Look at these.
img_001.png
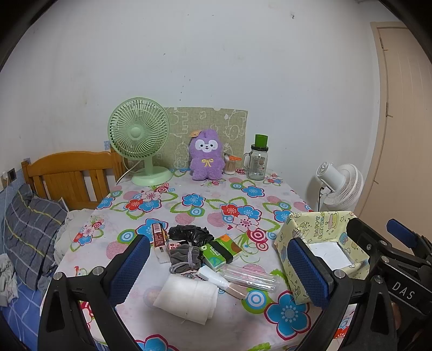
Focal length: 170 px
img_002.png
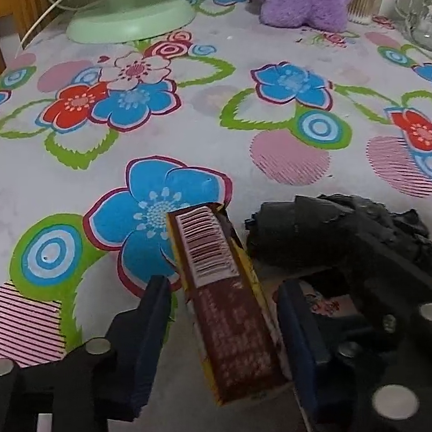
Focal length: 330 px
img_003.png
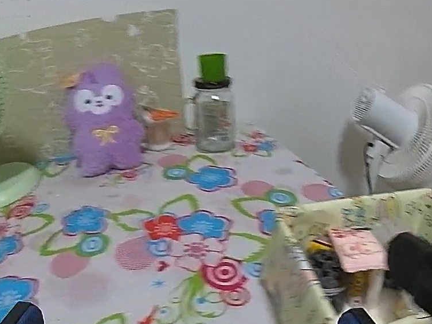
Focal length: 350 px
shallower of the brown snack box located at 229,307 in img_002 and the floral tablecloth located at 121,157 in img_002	the brown snack box
